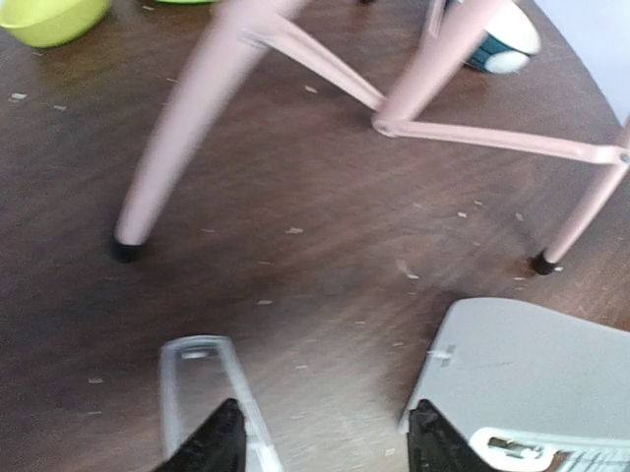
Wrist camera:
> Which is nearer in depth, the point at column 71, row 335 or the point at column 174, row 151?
the point at column 174, row 151
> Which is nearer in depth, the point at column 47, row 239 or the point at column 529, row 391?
the point at column 529, row 391
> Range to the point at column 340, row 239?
roughly 214 mm
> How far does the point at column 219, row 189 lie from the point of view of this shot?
roughly 202 mm
